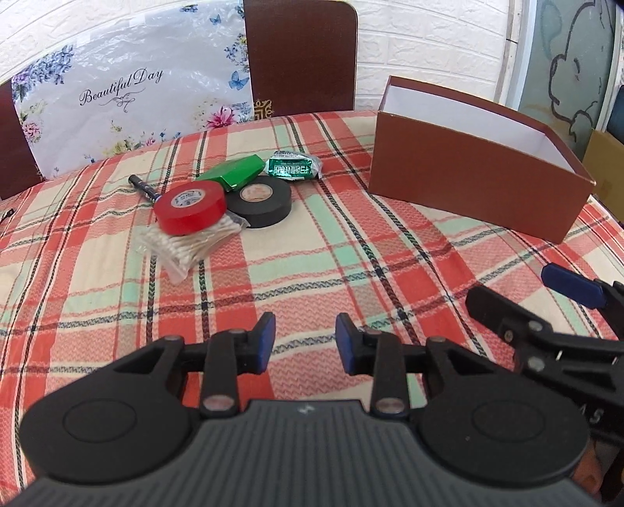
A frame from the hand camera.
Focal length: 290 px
A straight line from the green box at pixel [230, 174] to the flowered plastic bag at pixel [129, 94] would be 31.3 cm long.
A straight line from the open brown box at pixel [472, 178] to the green foil packet at pixel [293, 166] would be 20.2 cm long.
A straight line from the red tape roll at pixel [190, 209] to the black tape roll at pixel [258, 201] would be 7.5 cm long.
A straight line from the dark pen at pixel [143, 186] to the spot at [131, 140] would be 21.3 cm long.
A straight line from the spot at [282, 378] to the spot at [478, 211] would be 27.8 cm long.
A straight line from the spot at [75, 244] to the spot at [316, 117] would be 43.4 cm long.
Of the flowered plastic bag at pixel [129, 94] and the red tape roll at pixel [190, 209], the one in front from the camera's view is the red tape roll.
